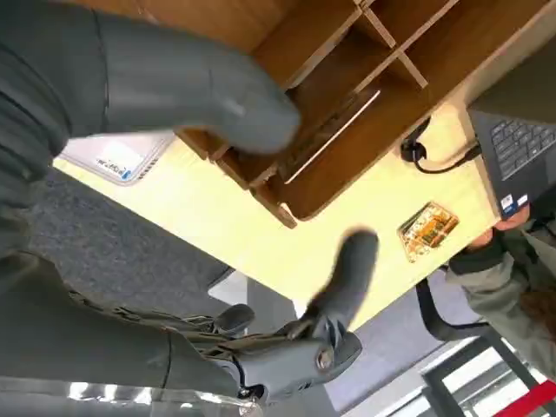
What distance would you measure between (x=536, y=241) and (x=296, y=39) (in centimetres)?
69.1

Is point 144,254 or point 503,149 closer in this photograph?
point 503,149

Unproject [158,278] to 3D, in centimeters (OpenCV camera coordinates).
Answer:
(-45.2, 26.6, 143.9)

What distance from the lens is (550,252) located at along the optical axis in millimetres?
657

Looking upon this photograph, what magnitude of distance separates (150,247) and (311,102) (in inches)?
48.68

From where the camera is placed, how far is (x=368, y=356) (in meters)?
2.568

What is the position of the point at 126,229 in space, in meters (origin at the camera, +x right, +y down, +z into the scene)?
(-0.499, 0.071, 1.254)

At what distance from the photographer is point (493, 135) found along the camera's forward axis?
0.406m

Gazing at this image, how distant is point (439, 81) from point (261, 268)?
0.973ft

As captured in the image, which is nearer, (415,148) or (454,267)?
(415,148)

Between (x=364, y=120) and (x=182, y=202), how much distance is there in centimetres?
19.1

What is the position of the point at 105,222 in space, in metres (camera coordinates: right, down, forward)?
(-0.546, 0.046, 1.208)

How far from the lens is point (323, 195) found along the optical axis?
0.667 feet

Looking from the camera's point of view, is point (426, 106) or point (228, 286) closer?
point (426, 106)

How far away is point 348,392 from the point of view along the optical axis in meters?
2.872

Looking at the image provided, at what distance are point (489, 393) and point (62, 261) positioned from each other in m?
3.354

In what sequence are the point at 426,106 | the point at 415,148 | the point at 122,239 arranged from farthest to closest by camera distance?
the point at 122,239, the point at 415,148, the point at 426,106

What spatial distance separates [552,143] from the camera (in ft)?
1.496

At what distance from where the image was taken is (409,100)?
192 millimetres

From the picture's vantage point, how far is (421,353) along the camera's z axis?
288.0cm

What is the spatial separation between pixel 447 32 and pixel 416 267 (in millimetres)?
426

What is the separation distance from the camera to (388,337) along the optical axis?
247.6cm

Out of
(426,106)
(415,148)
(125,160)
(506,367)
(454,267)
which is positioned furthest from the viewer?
(506,367)
